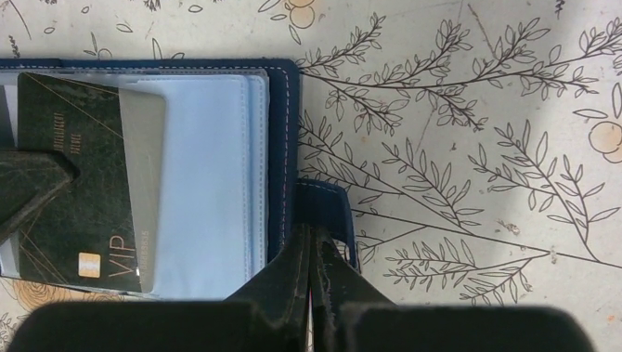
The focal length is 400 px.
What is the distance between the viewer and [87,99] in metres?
0.153

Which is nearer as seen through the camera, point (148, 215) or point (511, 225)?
point (511, 225)

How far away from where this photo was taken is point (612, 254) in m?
0.124

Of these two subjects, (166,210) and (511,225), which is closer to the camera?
(511,225)

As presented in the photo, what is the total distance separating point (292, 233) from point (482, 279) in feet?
0.222

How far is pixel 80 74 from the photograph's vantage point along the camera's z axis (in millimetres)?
157

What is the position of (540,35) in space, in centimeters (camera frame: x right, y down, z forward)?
(6.8, -4.1, 11.8)

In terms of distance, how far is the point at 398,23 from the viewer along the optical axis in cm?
12.9

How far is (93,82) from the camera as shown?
0.502 feet

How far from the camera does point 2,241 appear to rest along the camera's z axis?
0.150m

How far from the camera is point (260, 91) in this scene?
13.6 cm

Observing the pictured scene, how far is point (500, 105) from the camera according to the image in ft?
0.409

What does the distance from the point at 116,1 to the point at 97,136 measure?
0.174 ft

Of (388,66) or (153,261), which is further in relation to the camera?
(153,261)

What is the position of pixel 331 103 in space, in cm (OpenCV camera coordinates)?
(0.7, -2.5, 14.0)

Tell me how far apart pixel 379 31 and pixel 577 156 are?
73 mm

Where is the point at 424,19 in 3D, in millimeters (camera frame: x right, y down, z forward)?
(36, -49, 126)

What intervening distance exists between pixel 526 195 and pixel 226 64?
113mm

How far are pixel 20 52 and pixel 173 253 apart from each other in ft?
0.370

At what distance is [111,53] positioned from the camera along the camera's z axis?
162 millimetres
